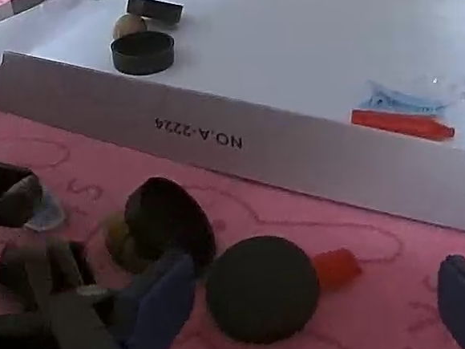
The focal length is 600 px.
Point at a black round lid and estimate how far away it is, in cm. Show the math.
Position in the image: (263, 286)
Endpoints: (208, 308), (315, 272)
Span in pixels = sqrt((315 - 208)**2 + (308 - 272)**2) = 113 px
Physical span ~ 3.3 cm
Distance = focal length * physical span / span in pixels = 600 * 3.3 / 113 = 17.5 cm
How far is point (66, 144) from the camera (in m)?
0.24
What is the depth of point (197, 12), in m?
0.38
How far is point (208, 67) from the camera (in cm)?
31.4
